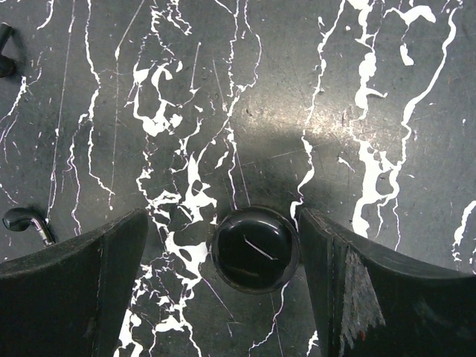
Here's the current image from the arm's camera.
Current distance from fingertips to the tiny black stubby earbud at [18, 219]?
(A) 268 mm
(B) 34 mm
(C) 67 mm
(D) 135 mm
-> D
